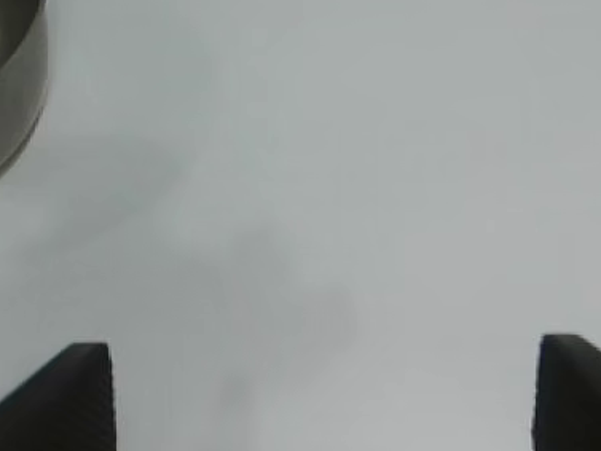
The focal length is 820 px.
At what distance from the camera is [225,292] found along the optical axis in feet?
1.23

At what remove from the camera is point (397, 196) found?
1.347ft

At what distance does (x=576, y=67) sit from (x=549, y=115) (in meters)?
0.05

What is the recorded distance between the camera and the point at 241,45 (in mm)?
491

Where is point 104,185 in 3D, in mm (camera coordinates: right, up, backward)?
(-100, 20, -416)

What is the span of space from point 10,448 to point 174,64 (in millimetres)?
409

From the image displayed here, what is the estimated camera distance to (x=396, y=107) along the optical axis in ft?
1.49

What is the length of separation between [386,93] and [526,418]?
0.20 meters

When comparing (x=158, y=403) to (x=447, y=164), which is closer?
(x=158, y=403)

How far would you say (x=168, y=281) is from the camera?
0.38m

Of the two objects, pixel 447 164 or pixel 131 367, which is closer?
pixel 131 367

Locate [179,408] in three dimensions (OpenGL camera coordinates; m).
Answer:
(-0.049, -0.074, -0.337)

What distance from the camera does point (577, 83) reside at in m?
0.47

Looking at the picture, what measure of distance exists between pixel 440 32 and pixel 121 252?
9.55 inches

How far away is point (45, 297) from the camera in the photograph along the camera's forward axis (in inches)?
14.63

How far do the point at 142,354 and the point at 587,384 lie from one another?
0.897ft

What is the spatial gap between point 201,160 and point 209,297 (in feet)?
0.29

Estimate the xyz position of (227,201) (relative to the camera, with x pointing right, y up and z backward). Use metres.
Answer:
(-0.037, 0.012, -0.409)

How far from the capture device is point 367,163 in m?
0.43

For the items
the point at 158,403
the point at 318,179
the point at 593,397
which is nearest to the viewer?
the point at 593,397

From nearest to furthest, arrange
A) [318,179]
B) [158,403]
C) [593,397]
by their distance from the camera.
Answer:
[593,397], [158,403], [318,179]

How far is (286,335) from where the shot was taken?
35.9 centimetres

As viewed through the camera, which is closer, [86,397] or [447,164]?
[86,397]
